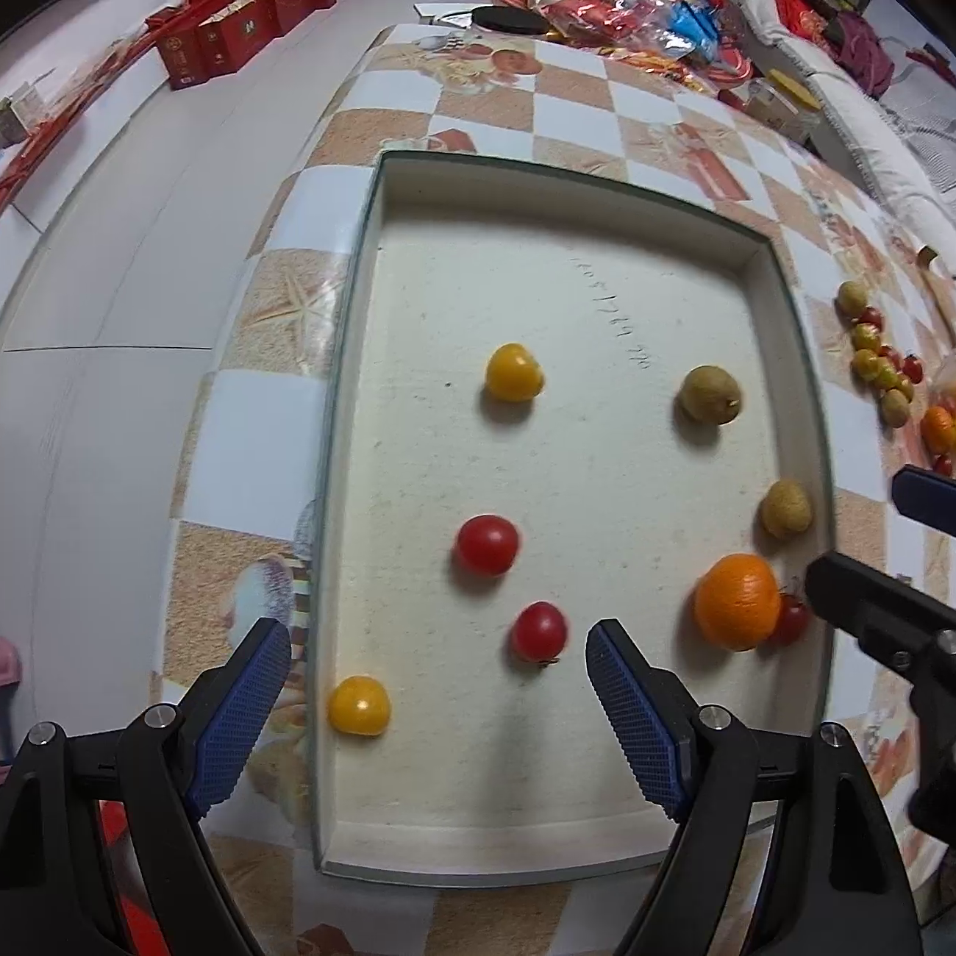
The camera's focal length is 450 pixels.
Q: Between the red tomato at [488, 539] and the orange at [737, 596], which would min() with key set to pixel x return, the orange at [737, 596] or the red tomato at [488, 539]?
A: the red tomato
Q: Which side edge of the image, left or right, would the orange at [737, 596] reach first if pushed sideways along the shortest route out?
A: right
